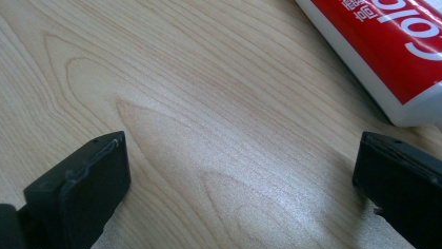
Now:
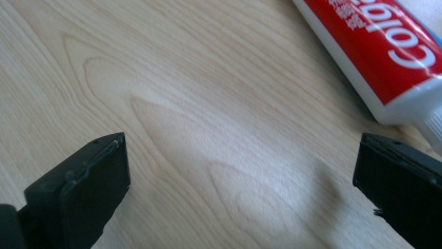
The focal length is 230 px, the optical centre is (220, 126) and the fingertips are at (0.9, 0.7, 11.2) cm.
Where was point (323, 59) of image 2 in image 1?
[328, 58]
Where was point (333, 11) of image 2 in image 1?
[339, 3]
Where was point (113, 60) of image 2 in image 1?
[98, 60]
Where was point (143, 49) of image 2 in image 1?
[132, 48]
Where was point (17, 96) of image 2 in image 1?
out of view
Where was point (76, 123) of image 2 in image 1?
[53, 130]
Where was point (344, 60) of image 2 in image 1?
[353, 56]
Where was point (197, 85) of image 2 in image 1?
[190, 87]
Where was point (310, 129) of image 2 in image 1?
[318, 133]
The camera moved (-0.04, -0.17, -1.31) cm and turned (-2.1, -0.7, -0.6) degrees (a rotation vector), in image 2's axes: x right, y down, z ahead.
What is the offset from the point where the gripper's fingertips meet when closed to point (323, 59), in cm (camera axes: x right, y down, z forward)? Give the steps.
Match in image 1: (328, 58)
Lens distortion: small
Without the rotation = (328, 58) rotated by (2.1, 0.7, 0.6) degrees = (333, 49)
Shift in x = 333 - 323 = 10 px
Pixels from centre = 333 - 220 = 113 px
Depth = (focal length * move right - pixels from centre * move ahead) / shift = (230 * (-0.04) - 113 * (-1.31)) / 10 = (-9.2 - (-148.03)) / 10 = 138.83 / 10 = 13.9 cm
Right of the camera = (x - centre x) * depth / focal length = (323 - 220) * 13.9 / 230 = 6.2 cm
Down from the camera = (y - centre y) * depth / focal length = (59 - 126) * 13.9 / 230 = -4.0 cm
From the fingertips = (right, down, depth) - fingertips = (6.2, -4.0, 13.9) - (0.9, 0.7, 11.2) = (5.3, -4.7, 2.7) cm
If I closed now, would that point be between the fingertips? no
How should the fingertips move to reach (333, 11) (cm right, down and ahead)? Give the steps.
Match in image 1: (339, 3)
Lens distortion: small
Without the rotation = (339, 3) rotated by (2.1, 0.7, 0.6) degrees = (346, -8)
Shift in y = -8 - 11 = -19 px
Pixels from centre = -8 - 126 = -134 px
Depth = (focal length * move down - pixels from centre * move ahead) / shift = (230 * (-0.17) - (-134) * (-1.31)) / (-19) = (-39.1 - 175.54) / (-19) = -214.64 / (-19) = 11.3 cm
Right of the camera = (x - centre x) * depth / focal length = (333 - 220) * 11.3 / 230 = 5.6 cm
Down from the camera = (y - centre y) * depth / focal length = (11 - 126) * 11.3 / 230 = -5.7 cm
From the fingertips = (right, down, depth) - fingertips = (5.6, -5.7, 11.3) - (0.9, 0.7, 11.2) = (4.7, -6.4, 0.1) cm
If I closed now, would that point be between the fingertips? no
